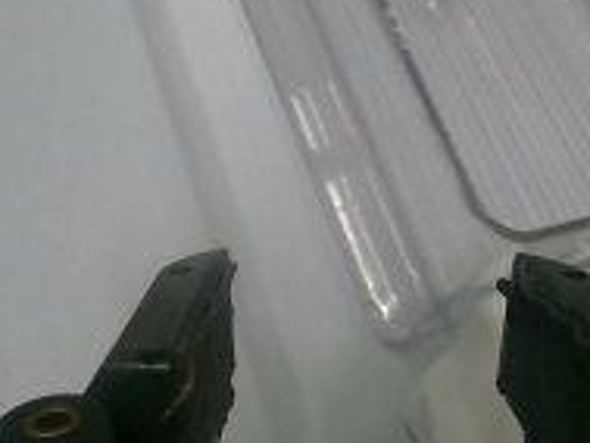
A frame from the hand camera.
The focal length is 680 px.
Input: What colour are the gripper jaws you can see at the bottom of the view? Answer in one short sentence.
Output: The gripper jaws are a very dark, greenish black.
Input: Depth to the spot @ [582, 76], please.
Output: 11.0 in
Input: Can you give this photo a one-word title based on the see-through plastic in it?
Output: Transparency
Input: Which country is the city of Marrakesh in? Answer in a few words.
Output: It's in Morocco.
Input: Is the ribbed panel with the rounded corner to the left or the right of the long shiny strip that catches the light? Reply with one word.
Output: Right
